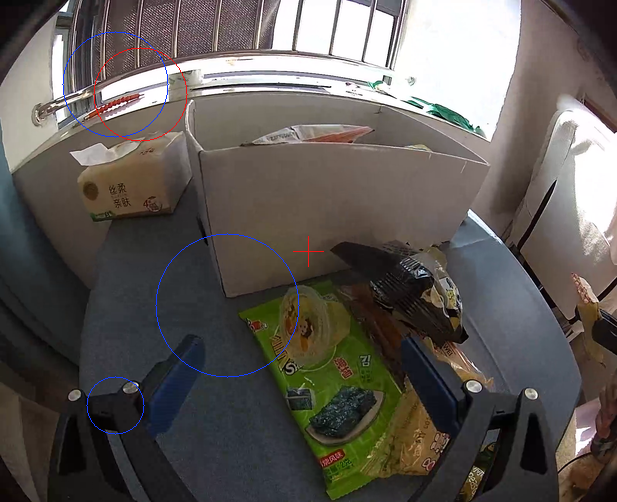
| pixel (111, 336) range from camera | 141 mm |
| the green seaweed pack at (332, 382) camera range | 135 mm |
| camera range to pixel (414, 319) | 117 mm |
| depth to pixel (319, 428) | 114 mm |
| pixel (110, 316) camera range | 153 mm |
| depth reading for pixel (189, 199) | 270 mm |
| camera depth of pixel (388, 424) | 116 mm |
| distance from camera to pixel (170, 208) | 240 mm |
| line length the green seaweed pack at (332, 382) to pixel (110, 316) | 190 mm |
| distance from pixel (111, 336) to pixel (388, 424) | 216 mm |
